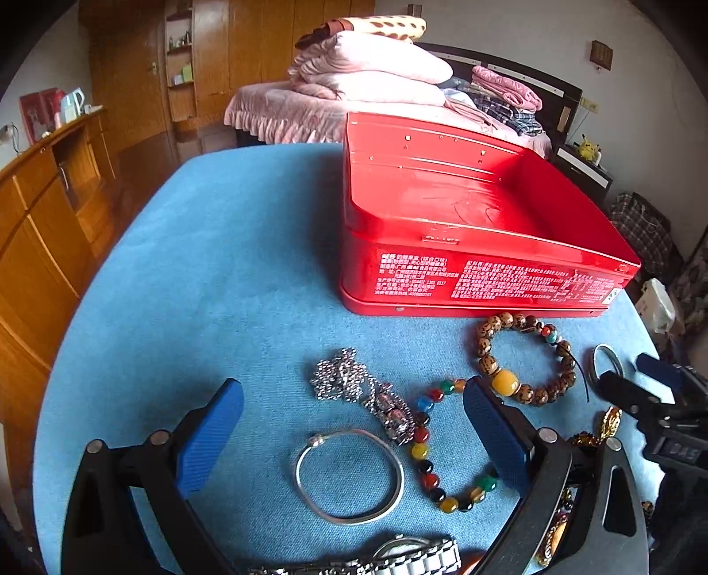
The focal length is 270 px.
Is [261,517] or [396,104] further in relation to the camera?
[396,104]

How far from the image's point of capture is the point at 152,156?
5.870 feet

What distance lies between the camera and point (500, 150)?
0.903 feet

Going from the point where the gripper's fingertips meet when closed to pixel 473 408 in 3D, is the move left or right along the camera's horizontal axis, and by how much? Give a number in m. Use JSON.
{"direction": "right", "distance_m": 0.048}

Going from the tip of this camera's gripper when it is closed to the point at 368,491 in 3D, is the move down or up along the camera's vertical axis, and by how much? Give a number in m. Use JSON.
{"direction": "down", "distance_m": 0.049}

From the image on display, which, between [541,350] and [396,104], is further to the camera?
[396,104]

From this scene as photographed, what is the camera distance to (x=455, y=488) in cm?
9.9

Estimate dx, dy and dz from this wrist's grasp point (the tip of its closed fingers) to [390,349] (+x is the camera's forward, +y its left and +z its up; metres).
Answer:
(0.017, -0.020, 0.008)

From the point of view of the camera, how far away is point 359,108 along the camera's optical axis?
2.576ft

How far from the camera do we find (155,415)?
4.21 inches

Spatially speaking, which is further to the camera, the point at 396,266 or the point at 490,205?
the point at 490,205

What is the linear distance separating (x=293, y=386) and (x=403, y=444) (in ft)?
0.20

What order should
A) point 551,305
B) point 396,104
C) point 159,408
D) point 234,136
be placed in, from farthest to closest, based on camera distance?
point 234,136 > point 396,104 > point 551,305 > point 159,408

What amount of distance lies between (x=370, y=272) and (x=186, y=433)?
4.18 inches

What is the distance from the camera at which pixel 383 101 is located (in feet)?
2.96

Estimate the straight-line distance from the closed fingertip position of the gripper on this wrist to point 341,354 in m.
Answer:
0.01

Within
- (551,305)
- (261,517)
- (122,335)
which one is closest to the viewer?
(261,517)

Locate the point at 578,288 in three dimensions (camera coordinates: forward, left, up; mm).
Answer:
(144, -159, 9)

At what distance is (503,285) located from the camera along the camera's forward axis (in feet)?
0.46

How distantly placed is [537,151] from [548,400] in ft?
6.86

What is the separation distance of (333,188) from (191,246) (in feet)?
0.48

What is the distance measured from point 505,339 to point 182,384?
0.640 feet

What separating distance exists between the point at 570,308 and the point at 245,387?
227mm

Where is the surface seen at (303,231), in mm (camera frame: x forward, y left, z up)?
(207, 40, 55)

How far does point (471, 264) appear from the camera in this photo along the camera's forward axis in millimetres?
128

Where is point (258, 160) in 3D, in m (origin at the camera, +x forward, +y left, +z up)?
(0.297, 0.122, 0.179)

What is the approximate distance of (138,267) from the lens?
0.17 m
